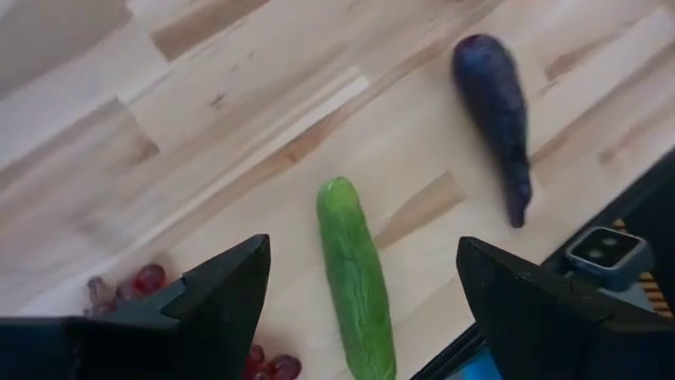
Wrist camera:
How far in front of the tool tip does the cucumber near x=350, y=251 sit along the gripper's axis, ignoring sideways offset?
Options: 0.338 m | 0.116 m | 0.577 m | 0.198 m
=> 0.116 m
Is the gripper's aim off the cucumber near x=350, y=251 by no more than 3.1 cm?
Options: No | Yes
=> No
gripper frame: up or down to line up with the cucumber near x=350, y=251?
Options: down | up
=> down
